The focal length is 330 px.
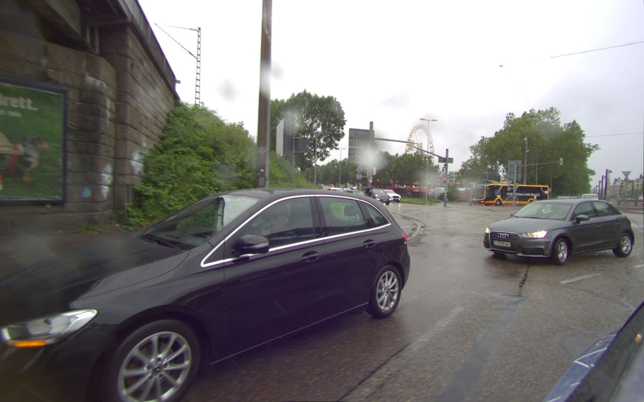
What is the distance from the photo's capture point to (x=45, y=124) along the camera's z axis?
8123mm

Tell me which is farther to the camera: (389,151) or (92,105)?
(389,151)

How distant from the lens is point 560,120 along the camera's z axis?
198 feet

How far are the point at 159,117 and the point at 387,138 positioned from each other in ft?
55.9

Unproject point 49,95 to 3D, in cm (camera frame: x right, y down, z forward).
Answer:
(-657, -239, 815)

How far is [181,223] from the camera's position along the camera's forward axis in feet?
12.4

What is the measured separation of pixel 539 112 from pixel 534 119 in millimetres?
3538

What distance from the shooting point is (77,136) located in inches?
344

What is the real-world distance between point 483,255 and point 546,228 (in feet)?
4.89

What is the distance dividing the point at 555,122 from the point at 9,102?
73067mm

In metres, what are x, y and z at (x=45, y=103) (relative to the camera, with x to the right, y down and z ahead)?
(-6.62, -2.20, 8.12)

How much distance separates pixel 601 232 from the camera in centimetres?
771

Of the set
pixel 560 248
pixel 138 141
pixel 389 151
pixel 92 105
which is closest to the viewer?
pixel 560 248

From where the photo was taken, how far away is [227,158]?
14495 mm

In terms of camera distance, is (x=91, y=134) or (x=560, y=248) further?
(x=91, y=134)

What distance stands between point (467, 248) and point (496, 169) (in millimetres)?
58822

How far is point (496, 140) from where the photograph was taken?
60.0 m

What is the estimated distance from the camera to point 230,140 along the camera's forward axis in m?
16.6

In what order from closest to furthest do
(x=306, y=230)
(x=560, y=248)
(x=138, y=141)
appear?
1. (x=306, y=230)
2. (x=560, y=248)
3. (x=138, y=141)

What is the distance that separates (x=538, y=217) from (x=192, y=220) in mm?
7577

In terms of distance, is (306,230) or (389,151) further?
(389,151)

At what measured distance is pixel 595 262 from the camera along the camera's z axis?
736 cm

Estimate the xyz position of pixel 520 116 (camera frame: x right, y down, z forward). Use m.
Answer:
(38.75, -14.82, 63.67)
